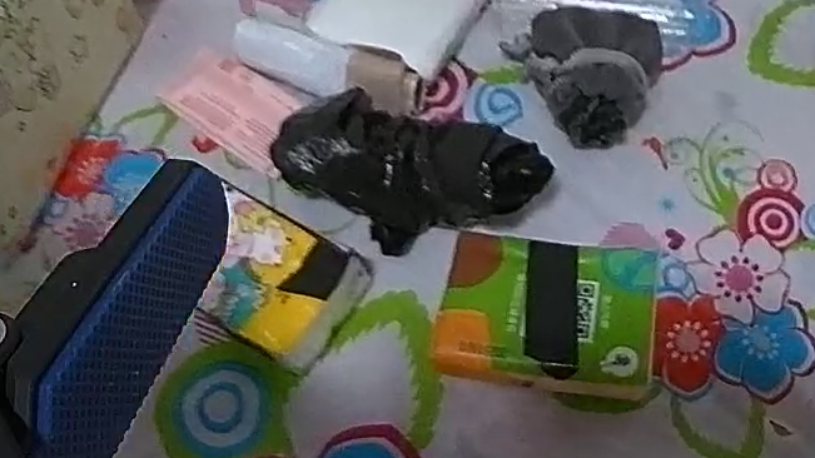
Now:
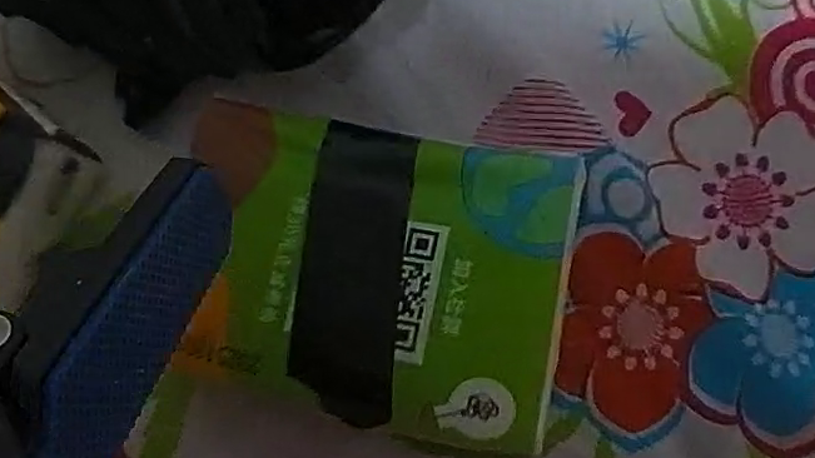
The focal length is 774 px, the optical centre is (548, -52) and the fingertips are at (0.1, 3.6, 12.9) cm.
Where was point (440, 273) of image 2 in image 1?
[596, 302]
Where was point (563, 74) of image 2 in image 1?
[639, 219]
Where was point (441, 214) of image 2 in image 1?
[594, 276]
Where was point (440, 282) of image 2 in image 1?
[597, 306]
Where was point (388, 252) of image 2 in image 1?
[569, 295]
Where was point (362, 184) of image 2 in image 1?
[552, 267]
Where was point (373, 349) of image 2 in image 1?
[565, 341]
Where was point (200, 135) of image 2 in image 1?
[458, 253]
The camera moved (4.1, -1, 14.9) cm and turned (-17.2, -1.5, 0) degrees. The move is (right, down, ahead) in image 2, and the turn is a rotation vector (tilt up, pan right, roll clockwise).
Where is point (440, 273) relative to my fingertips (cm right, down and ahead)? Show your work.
Match in image 1: (596, 302)
Lens distortion: too large to triangulate
Depth by eye ≈ 11.7 cm
Right of the camera ≈ -1.8 cm
Down from the camera ≈ 5.3 cm
Offset = (right, down, depth) − fingertips = (-1.8, 5.3, 11.7) − (0.1, 3.6, 12.9) = (-1.9, 1.7, -1.2) cm
Between the fingers? maybe
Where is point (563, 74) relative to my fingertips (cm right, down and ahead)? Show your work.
Match in image 1: (639, 219)
Lens distortion: too large to triangulate
Depth by eye ≈ 16.6 cm
Right of the camera = (x − centre x) × depth / focal length = (563 − 548) × 16.6 / 774 = 0.3 cm
Down from the camera = (y − centre y) × depth / focal length = (74 − (-52)) × 16.6 / 774 = 2.7 cm
Offset = (right, down, depth) − fingertips = (0.3, 2.7, 16.6) − (0.1, 3.6, 12.9) = (0.2, -0.9, 3.7) cm
Between the fingers? no
